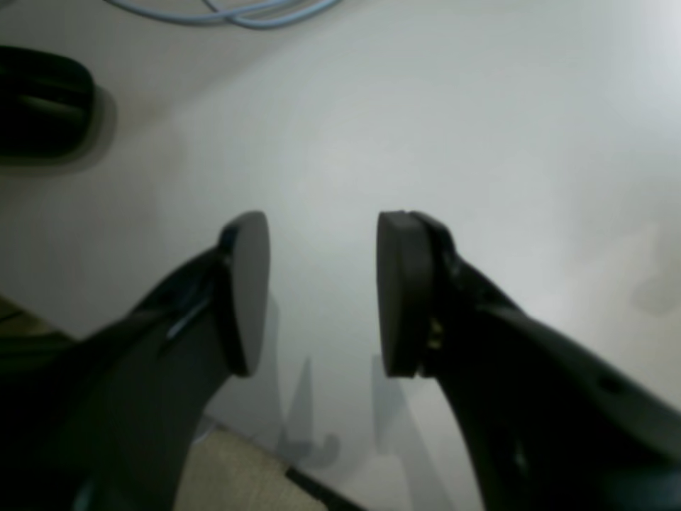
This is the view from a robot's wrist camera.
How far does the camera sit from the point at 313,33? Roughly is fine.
It's about 27 centimetres away.
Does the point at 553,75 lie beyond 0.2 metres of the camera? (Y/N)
Y
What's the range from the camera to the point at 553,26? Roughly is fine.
Close to 25 centimetres.
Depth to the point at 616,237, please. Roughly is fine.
It's about 22 centimetres away.
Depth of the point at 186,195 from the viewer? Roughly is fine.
It's roughly 24 centimetres from the lens.
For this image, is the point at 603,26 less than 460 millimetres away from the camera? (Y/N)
Y
